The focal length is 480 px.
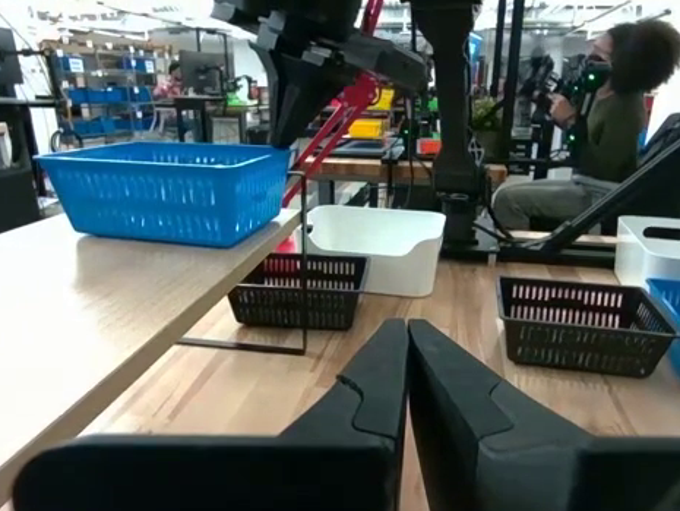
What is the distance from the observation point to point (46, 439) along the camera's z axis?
168 mm

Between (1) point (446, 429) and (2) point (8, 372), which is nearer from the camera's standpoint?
(1) point (446, 429)

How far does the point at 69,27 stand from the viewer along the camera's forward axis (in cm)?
366.0

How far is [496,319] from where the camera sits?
1.785 ft

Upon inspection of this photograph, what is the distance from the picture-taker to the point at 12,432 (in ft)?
0.548

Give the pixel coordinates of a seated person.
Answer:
(601, 125)

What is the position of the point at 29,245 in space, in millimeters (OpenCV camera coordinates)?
(-227, -7, 360)

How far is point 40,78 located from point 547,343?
4446 mm

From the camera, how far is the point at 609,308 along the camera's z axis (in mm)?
491

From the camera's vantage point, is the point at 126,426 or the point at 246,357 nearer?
the point at 126,426

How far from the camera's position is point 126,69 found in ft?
12.587

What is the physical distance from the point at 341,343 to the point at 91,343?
0.304m

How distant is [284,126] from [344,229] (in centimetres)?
36.5

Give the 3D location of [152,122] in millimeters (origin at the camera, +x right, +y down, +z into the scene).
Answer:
(-1513, -1079, 3950)

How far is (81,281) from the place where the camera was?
29.1 cm

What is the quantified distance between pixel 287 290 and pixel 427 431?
0.431 metres

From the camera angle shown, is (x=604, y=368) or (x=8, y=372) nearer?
(x=8, y=372)

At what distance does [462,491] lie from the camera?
0.064 metres
